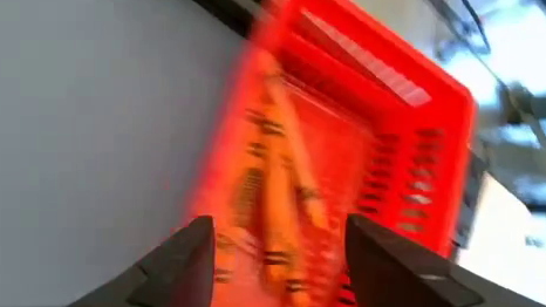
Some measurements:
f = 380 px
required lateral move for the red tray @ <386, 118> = Right
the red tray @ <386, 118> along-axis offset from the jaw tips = 4.3 in
